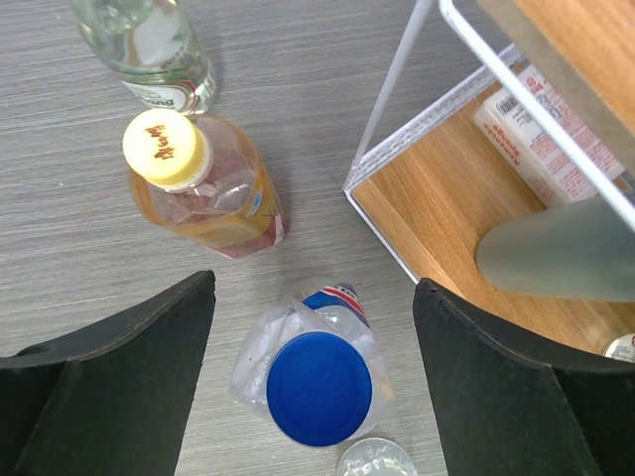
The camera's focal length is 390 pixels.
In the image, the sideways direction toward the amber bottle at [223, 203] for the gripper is left.
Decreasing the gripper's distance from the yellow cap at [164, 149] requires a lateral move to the left.
